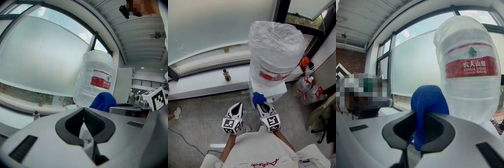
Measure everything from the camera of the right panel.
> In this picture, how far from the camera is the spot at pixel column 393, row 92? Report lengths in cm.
141.9cm
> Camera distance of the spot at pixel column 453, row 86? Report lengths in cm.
17.5cm
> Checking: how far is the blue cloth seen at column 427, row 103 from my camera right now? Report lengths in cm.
10.0cm
